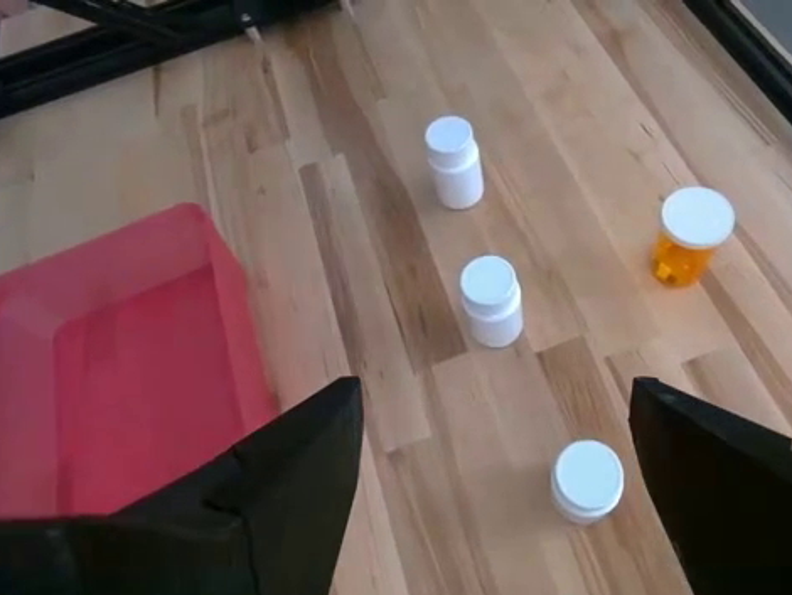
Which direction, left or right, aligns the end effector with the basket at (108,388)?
Left, I think.

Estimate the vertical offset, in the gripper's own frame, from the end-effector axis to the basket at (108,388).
Move 15.9 centimetres down.

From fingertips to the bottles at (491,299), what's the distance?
I estimate 23.5 centimetres.

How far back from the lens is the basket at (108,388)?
Roughly 43.1 centimetres from the viewpoint.

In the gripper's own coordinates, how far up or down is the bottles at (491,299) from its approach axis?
The gripper should go 6.2 centimetres down.

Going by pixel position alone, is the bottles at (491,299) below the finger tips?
No.

